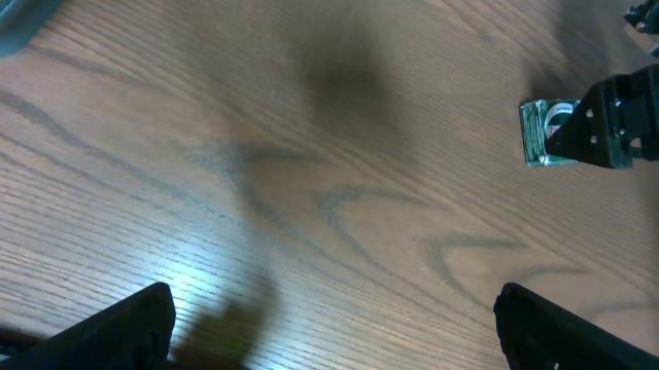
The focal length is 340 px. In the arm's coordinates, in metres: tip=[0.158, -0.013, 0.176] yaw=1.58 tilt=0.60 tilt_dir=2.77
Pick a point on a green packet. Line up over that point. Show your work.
Green packet: at (543, 113)
Where the gripper would land: (273, 246)
Error right in the image ≈ 0.251 m
Error up in the image ≈ 0.127 m
Image right, in the arm's axes = (cos(yaw), sin(yaw)) = (cos(1.58), sin(1.58)) = (-0.009, 1.000)
Image up, in the arm's axes = (-sin(yaw), cos(yaw)) = (-1.000, -0.009)
Move = error right × image right + error up × image up = 0.251 × (-0.009, 1.000) + 0.127 × (-1.000, -0.009) = (-0.129, 0.250) m
Target = tip + move = (0.158, -0.013) + (-0.129, 0.250) = (0.029, 0.237) m
Distance to move = √((-0.129)² + 0.250²) = 0.281 m
Lined up before the move (within 0.02 m)? 0.281 ≥ 0.02, so no
